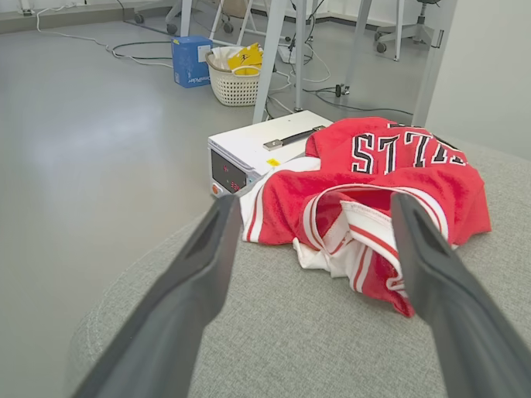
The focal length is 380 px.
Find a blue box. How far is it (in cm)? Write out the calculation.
Pixel: (189, 49)
Edge pixels: (191, 36), (191, 87)
Span in the image = 87 - 36 = 51 px
Physical span ~ 21.7 cm
Distance = focal length * physical span / span in the image = 380 * 21.7 / 51 = 161.7 cm
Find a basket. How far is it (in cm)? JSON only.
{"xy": [234, 87], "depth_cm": 153.1}
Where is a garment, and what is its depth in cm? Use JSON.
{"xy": [316, 206], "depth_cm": 30.6}
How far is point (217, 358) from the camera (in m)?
0.247
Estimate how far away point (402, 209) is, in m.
0.099
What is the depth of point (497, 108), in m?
0.725
